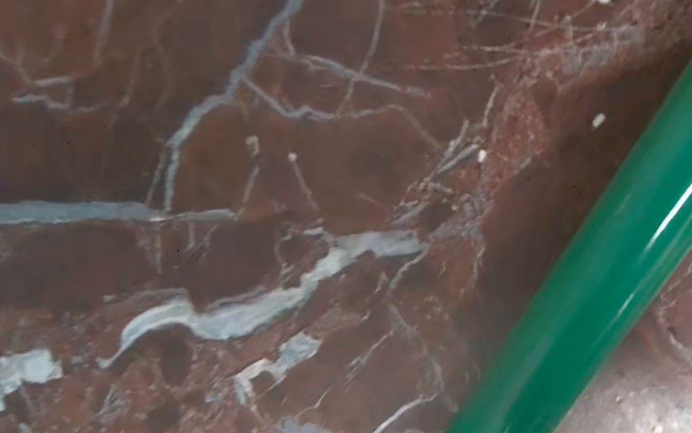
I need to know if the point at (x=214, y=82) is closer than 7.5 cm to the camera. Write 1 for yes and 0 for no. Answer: 0
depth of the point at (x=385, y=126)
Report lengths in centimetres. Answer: 15.6 cm
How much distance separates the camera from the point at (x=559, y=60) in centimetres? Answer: 13.1 cm
